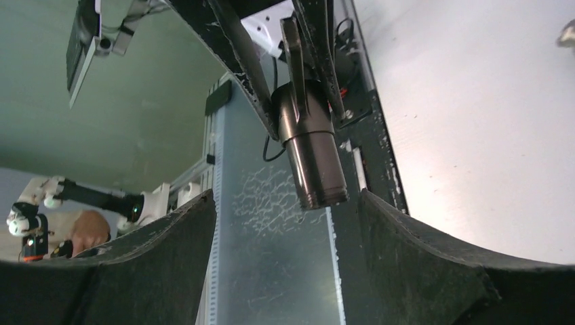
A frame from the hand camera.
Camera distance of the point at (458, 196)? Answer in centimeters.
Close to 33.9 centimeters.
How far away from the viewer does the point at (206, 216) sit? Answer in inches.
Roughly 5.1 inches.
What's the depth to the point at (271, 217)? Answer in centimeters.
Roughly 57.7 centimeters from the viewpoint.
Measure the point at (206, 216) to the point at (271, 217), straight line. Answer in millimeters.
454 millimeters or so.
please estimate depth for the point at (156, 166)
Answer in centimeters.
About 171.1 centimeters.
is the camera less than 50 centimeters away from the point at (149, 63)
no
